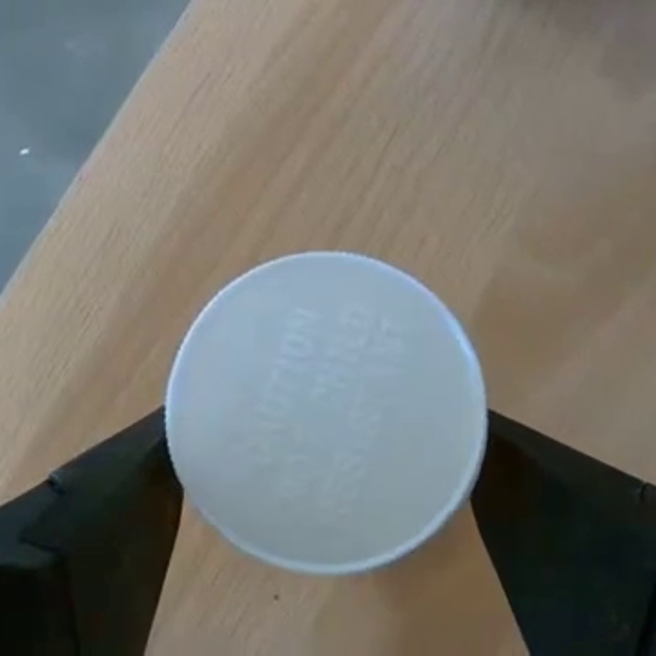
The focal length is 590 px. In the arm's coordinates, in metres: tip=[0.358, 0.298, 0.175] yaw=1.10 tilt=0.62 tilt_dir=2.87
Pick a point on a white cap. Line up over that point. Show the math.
White cap: pixel (325, 392)
Where the gripper would land: (337, 435)
Offset right in the picture ≈ 0.000 m
Offset up in the picture ≈ 0.003 m
Picture right, in the arm's axes = (cos(yaw), sin(yaw)) = (cos(1.10), sin(1.10)) = (0.454, 0.891)
Picture up, in the arm's axes = (-sin(yaw), cos(yaw)) = (-0.891, 0.454)
Move = offset right × picture right + offset up × picture up = 0.000 × (0.454, 0.891) + 0.003 × (-0.891, 0.454) = (-0.003, 0.001) m
New position = tip + move = (0.358, 0.298) + (-0.003, 0.001) = (0.355, 0.299) m
Length of the move = √((-0.003)² + 0.001²) = 0.003 m
Lined up before moving (within 0.02 m)? 0.003 < 0.02, so yes
